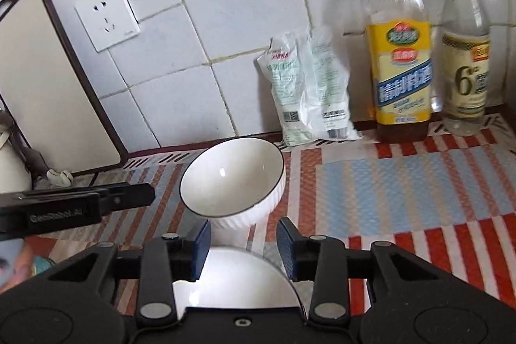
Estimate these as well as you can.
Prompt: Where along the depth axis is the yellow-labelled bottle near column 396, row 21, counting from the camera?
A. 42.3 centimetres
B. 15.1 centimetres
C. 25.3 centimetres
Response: C.

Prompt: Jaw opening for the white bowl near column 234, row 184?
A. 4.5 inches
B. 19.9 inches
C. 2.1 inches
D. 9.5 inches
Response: A.

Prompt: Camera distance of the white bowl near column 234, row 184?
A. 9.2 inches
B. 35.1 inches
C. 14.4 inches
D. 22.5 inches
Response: C.

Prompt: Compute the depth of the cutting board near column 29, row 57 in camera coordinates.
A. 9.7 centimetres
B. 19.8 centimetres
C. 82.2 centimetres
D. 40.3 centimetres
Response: D.

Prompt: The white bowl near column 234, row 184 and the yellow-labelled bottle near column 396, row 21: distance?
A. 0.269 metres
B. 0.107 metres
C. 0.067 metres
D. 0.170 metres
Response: A.

